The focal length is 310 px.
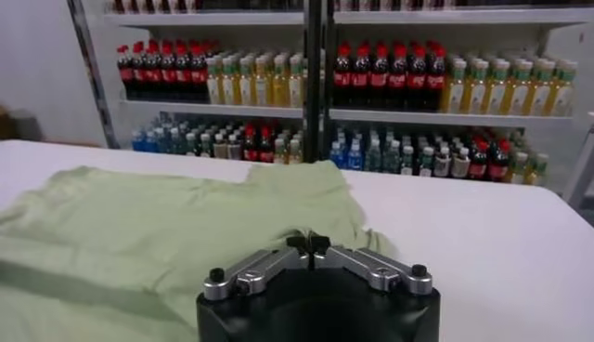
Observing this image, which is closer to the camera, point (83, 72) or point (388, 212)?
point (388, 212)

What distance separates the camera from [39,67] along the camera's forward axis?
84.56 inches

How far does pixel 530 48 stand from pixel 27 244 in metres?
1.784

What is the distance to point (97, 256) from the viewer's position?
0.377m

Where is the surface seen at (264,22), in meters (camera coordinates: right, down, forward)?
(-0.140, -0.582, 1.176)

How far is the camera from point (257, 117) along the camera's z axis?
1.527m

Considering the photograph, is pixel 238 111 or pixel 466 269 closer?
pixel 466 269

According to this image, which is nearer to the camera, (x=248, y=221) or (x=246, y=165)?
(x=248, y=221)

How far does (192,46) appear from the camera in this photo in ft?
4.265

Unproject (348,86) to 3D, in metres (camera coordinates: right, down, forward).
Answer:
(0.192, -0.349, 1.226)

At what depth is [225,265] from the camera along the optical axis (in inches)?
14.24

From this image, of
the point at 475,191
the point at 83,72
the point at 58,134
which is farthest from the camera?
the point at 58,134

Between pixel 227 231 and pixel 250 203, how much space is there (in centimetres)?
7.3

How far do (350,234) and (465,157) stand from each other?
1015 mm

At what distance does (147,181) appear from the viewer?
0.549 m

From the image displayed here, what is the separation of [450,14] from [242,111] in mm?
852

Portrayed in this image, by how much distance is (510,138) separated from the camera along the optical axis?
132.1 cm

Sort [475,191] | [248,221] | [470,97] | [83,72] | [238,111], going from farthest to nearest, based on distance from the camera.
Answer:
[83,72] → [238,111] → [470,97] → [475,191] → [248,221]

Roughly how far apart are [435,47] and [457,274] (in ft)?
3.605

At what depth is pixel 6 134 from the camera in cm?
233.0

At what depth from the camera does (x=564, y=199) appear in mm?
1064

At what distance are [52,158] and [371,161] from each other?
1.054 meters

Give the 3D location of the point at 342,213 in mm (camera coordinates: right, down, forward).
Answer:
(63, 57, 459)
